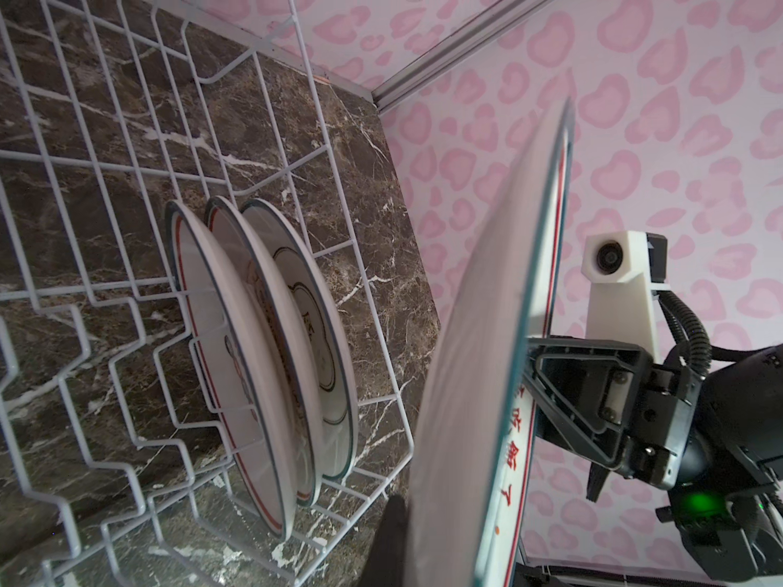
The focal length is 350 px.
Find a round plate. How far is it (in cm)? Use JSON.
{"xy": [319, 310], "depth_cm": 19.1}
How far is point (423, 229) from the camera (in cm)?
75.8
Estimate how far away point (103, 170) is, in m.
0.27
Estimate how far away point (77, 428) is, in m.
0.21
